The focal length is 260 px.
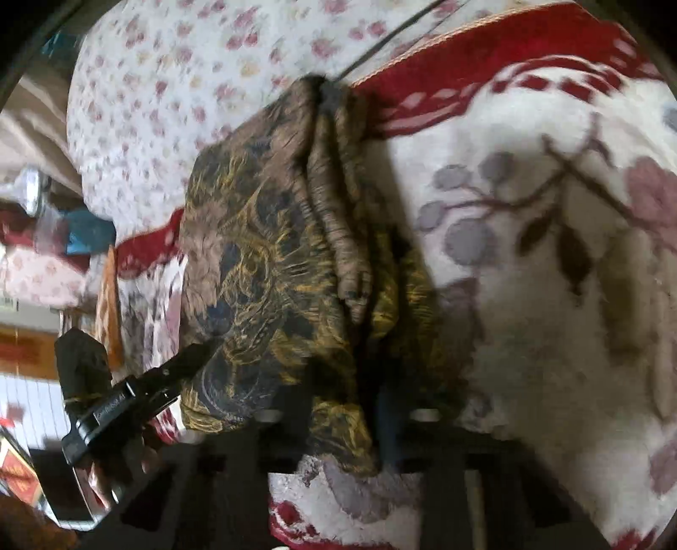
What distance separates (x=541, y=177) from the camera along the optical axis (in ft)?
0.311

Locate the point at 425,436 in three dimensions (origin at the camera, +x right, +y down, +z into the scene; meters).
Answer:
(0.028, 0.045, 0.074)

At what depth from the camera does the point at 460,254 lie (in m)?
0.124

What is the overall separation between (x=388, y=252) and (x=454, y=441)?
0.309 feet

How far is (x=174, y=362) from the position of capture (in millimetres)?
177

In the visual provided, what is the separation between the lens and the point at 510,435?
0.085 m

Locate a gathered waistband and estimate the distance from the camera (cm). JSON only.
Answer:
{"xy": [339, 191], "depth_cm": 12.1}

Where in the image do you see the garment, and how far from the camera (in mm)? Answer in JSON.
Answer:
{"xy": [262, 254], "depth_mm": 133}

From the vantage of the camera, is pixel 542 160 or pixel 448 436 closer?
pixel 448 436

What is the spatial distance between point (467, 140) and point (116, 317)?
810mm

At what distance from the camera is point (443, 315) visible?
0.396 ft

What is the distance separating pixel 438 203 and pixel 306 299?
97 mm

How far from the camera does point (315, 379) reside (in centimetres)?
10.5

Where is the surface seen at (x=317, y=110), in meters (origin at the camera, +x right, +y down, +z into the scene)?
(-0.014, -0.120, 0.133)

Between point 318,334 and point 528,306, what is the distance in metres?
0.094

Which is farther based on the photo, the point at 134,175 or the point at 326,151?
the point at 134,175

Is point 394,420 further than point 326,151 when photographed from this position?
No

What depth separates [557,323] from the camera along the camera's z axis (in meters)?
0.081

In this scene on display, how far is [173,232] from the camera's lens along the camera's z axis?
468 mm
